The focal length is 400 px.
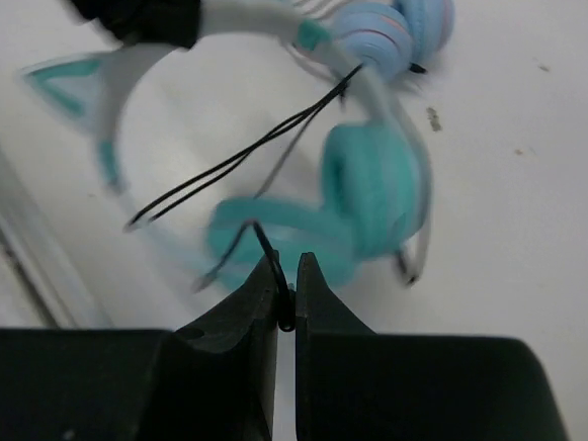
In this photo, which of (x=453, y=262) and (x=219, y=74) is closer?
(x=453, y=262)

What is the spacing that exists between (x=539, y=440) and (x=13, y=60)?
0.540 meters

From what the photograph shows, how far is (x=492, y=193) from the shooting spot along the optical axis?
1.343ft

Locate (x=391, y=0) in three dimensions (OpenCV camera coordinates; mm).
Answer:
(120, -271, 475)

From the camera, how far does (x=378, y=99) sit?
0.822 feet

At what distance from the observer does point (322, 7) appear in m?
0.466

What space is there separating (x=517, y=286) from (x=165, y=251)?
0.340 meters

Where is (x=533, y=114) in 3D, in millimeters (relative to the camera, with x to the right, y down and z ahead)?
(276, -122, 442)

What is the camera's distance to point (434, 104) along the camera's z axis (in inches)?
17.25

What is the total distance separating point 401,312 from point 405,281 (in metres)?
0.029

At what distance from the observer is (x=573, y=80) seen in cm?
46.0

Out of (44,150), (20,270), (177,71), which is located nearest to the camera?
(20,270)

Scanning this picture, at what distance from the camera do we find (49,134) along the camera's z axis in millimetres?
402

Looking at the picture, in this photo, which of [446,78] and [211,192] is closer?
[211,192]

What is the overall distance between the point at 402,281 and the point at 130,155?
295 mm

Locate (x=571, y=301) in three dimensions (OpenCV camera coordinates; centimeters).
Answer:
(27.2, 8.0, 38.0)

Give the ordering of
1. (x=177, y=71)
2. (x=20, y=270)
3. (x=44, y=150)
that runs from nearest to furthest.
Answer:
(x=20, y=270) → (x=44, y=150) → (x=177, y=71)

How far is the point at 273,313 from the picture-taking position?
0.095 meters

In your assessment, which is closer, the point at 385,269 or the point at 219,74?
the point at 385,269

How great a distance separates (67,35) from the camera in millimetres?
437

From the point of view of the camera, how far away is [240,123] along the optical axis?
1.367 feet
